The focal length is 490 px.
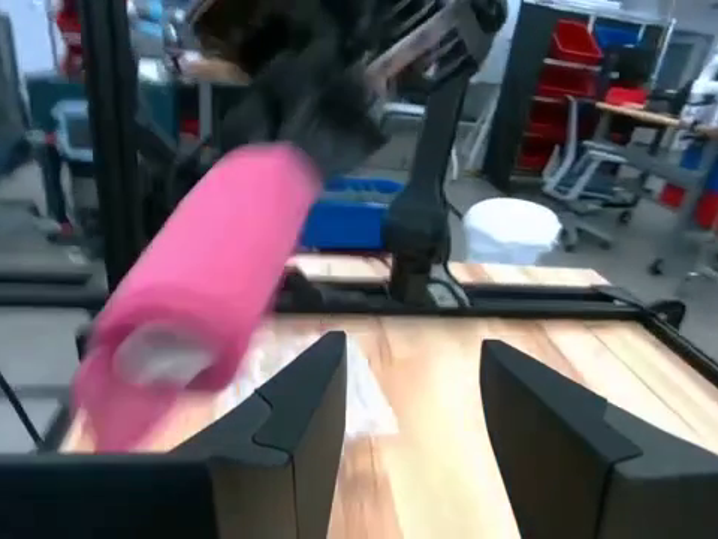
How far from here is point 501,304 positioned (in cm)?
68.9

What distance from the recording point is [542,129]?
13.218 ft

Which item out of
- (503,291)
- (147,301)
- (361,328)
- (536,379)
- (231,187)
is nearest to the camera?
(536,379)

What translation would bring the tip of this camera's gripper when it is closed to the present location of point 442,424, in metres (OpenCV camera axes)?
(0.070, 0.135, 0.370)

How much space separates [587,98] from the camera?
11.920 feet

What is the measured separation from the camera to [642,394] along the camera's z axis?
0.560 metres

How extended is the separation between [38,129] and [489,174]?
11.306 ft

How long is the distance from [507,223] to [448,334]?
1326 mm

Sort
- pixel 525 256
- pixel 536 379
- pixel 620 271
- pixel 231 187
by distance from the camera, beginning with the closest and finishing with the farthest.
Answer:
pixel 536 379 → pixel 231 187 → pixel 525 256 → pixel 620 271

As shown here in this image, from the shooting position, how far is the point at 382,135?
0.784 feet

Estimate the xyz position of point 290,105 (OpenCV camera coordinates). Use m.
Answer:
(-0.031, -0.075, 0.222)

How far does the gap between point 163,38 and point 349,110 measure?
2.285m

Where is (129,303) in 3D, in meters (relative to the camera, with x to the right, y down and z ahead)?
(-0.061, 0.009, 0.130)

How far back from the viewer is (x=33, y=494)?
0.035 meters

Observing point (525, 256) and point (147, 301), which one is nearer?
point (147, 301)

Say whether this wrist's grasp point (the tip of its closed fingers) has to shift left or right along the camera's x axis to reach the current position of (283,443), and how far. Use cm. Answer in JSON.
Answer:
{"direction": "left", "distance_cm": 2.3}

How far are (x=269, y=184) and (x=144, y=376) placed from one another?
0.083 m

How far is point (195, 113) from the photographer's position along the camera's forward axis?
2321 millimetres

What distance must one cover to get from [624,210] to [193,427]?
13.489ft

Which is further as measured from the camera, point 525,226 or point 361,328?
point 525,226

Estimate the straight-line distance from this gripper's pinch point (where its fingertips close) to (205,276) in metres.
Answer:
0.065

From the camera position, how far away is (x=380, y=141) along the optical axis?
9.47 inches

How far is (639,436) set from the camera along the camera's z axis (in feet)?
0.207

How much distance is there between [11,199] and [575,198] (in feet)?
11.124

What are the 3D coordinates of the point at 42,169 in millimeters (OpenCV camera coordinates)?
(-1431, -451, 2216)

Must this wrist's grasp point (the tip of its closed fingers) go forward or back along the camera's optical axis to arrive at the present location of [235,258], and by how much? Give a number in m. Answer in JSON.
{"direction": "forward", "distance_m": 0.039}

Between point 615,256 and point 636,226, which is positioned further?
point 636,226
